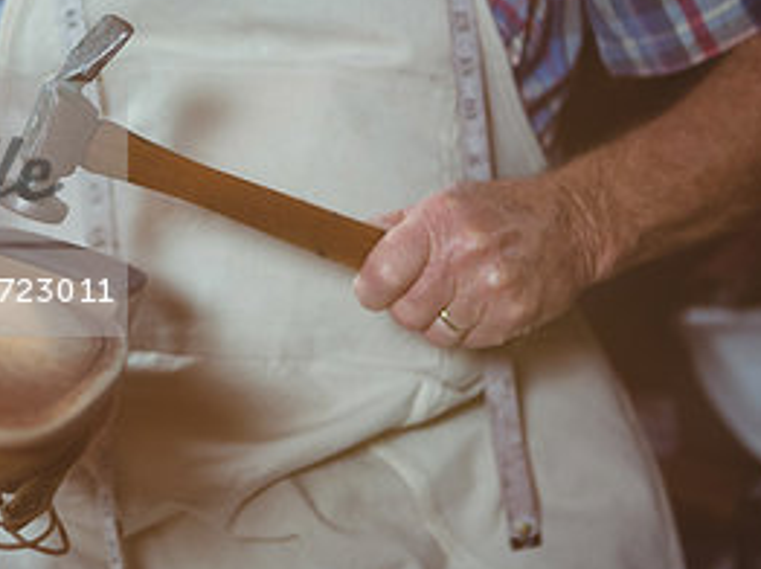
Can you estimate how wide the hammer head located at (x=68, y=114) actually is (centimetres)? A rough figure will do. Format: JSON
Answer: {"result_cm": 3}
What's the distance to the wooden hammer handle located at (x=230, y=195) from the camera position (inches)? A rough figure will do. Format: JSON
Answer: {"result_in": 38}
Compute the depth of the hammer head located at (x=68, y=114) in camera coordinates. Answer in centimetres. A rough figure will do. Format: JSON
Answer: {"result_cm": 91}
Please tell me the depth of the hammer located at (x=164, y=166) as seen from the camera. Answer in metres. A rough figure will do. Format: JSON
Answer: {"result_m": 0.94}
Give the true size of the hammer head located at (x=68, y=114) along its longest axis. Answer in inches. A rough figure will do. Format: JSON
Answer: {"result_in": 4}
